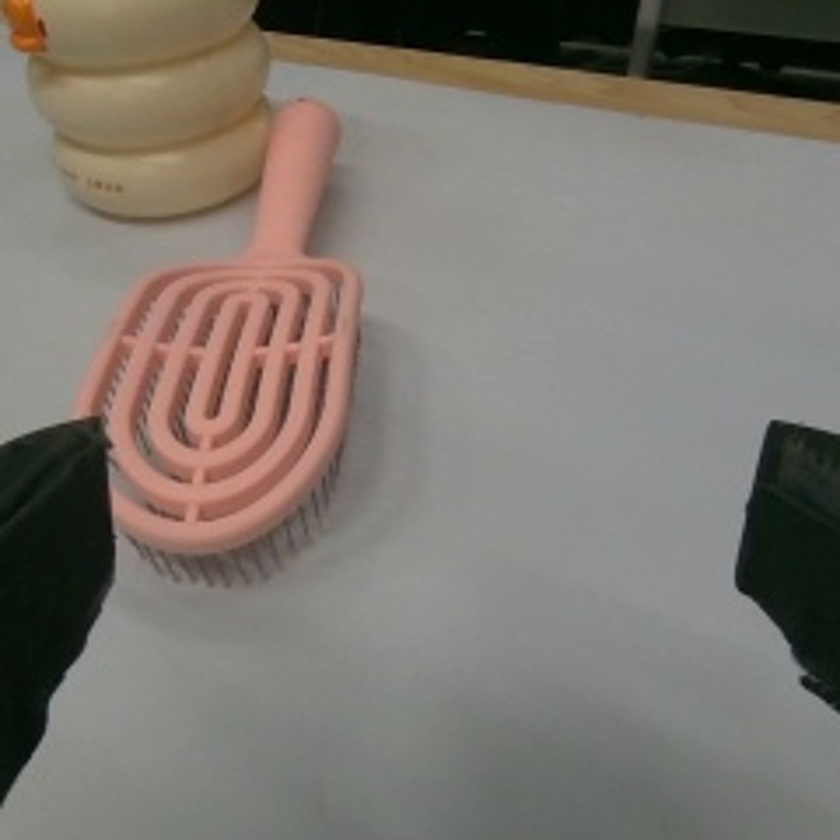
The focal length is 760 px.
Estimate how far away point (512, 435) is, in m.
0.229
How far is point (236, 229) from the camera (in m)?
0.324
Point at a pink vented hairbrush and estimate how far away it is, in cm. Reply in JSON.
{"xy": [222, 365], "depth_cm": 21.5}
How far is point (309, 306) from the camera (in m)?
0.232
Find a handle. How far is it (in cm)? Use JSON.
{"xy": [306, 127], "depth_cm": 31.0}
